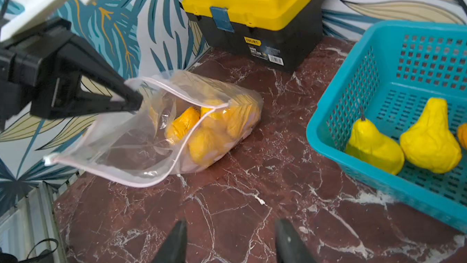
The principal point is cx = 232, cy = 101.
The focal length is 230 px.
- The pear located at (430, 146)'s position minus the fingertip position, in camera axes x right, y down, z forward, units of centimeters: what is it?
= (25.2, 0.6, 19.7)
